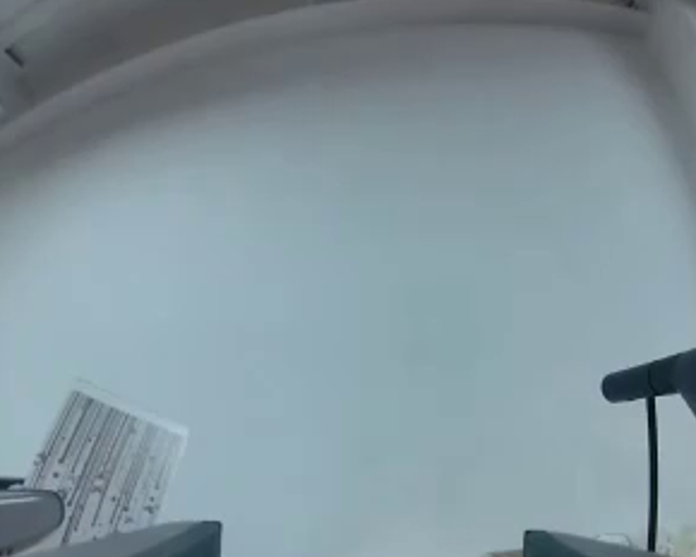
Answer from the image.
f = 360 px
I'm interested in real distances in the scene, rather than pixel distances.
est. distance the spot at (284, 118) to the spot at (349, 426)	97.7 centimeters
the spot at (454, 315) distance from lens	86.0 centimeters
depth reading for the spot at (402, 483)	73.7 centimeters
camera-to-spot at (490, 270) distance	88.6 centimeters
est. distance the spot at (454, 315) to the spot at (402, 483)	42.2 centimeters
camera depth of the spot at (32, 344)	109.2 centimeters
